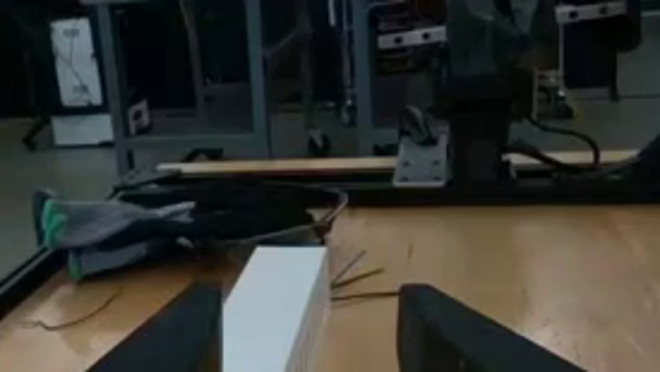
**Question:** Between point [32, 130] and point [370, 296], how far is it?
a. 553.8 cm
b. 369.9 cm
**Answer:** b

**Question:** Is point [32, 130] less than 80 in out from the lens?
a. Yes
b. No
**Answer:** b

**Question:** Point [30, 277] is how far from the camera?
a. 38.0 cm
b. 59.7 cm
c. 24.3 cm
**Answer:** b

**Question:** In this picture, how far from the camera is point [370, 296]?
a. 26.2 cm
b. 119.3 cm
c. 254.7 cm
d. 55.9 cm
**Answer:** d

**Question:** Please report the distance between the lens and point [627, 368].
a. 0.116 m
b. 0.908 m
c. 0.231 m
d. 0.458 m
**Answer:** d

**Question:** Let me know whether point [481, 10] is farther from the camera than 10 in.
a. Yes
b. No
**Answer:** a

